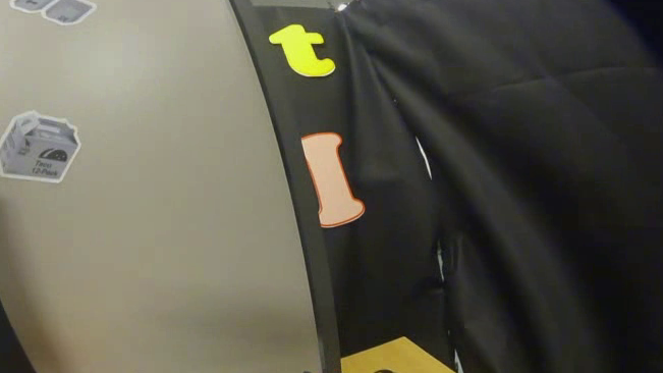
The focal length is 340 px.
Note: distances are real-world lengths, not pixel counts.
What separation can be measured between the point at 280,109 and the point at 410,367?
761 mm

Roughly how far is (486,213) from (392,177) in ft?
1.10

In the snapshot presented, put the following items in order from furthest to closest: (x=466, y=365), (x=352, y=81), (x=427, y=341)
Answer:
(x=352, y=81)
(x=427, y=341)
(x=466, y=365)

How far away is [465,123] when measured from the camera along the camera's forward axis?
0.88 m

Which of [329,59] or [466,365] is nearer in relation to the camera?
[466,365]

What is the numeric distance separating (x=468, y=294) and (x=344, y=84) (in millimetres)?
877

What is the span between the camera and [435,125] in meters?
0.99

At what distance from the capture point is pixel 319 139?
99.1 centimetres

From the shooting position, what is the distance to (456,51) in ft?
2.73

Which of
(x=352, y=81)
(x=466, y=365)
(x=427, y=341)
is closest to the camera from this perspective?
(x=466, y=365)

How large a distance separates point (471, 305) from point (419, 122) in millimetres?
657

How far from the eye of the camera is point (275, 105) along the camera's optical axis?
23.0 centimetres

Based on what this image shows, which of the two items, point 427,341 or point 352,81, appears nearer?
point 427,341

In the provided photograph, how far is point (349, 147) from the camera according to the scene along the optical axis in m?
1.06

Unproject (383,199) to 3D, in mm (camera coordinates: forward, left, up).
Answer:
(1043, -169, -41)

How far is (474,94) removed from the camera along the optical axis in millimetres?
826

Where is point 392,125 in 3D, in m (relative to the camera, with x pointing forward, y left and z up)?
(1.100, -0.220, 0.237)

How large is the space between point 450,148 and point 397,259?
428 mm

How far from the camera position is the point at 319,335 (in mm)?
243

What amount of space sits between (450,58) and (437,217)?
56.6 centimetres

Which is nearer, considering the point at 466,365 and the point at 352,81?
the point at 466,365

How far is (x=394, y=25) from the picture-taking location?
3.303 ft

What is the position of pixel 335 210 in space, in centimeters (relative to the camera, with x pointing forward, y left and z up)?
(96.7, -1.3, -7.9)
